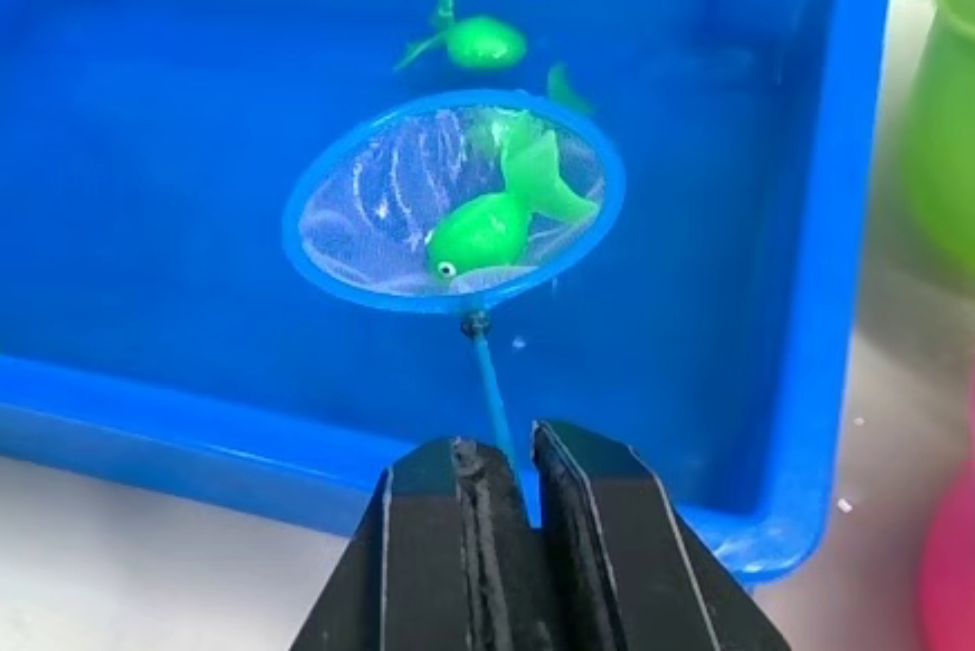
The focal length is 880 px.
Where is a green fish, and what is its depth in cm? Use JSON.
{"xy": [479, 236], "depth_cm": 19.3}
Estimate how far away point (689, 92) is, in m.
0.249
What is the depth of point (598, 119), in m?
0.249
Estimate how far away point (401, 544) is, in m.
0.068
